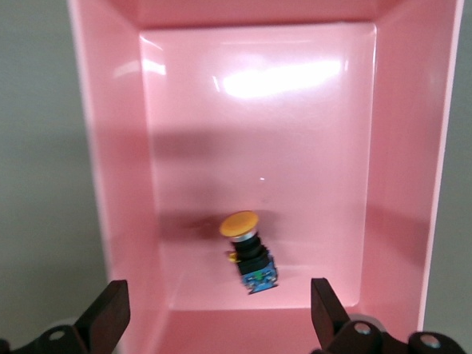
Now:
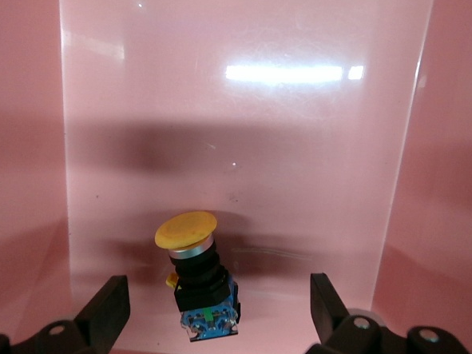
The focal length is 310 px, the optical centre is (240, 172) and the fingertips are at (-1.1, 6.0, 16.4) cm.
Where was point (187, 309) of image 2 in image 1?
[245, 273]
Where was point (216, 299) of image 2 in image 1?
[262, 265]
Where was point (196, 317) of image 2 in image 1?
[250, 278]
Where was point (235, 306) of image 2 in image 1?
[274, 269]
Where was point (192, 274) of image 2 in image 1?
[246, 251]
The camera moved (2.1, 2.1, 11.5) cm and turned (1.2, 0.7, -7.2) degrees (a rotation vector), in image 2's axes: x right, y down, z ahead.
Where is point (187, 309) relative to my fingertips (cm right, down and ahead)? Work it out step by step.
In image 1: (245, 273)
Lens distortion: small
With the camera's turn undone = (245, 273) rotated by (-1.2, -0.7, 7.2) degrees = (228, 280)
Parallax in x = 228 − 187 = 41 px
Pixels from centre = 228 − 240 = -12 px
Depth = (focal length × move right − pixels from centre × move ahead) ÷ parallax = (310 × 2.1 − (-12) × 11.5) ÷ 41 = (651 − (-138)) ÷ 41 = 789 ÷ 41 = 19.2 cm
Right of the camera = (x − centre x) × depth ÷ focal length = (187 − 240) × 19.2 ÷ 310 = -3.3 cm
Down from the camera = (y − centre y) × depth ÷ focal length = (309 − 172) × 19.2 ÷ 310 = 8.5 cm
Offset = (right, down, depth) − fingertips = (-3.3, 8.5, 19.2) − (-1.1, 6.0, 16.4) = (-2.2, 2.5, 2.8) cm
Is that point where the fingertips would close? no
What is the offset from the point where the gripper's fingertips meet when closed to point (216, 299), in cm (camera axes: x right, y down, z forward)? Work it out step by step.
In image 1: (262, 265)
Lens distortion: small
With the camera's turn undone = (262, 265) rotated by (-1.2, -0.7, 7.2) degrees = (246, 274)
Parallax in x = 246 − 216 = 30 px
Pixels from centre = 246 − 240 = 6 px
Depth = (focal length × move right − pixels from centre × move ahead) ÷ parallax = (310 × 2.1 − 6 × 11.5) ÷ 30 = (651 − 69) ÷ 30 = 582 ÷ 30 = 19.4 cm
Right of the camera = (x − centre x) × depth ÷ focal length = (216 − 240) × 19.4 ÷ 310 = -1.5 cm
Down from the camera = (y − centre y) × depth ÷ focal length = (299 − 172) × 19.4 ÷ 310 = 7.9 cm
Offset = (right, down, depth) − fingertips = (-1.5, 7.9, 19.4) − (-1.1, 6.0, 16.4) = (-0.4, 1.9, 3.0) cm
Is that point where the fingertips would close? no
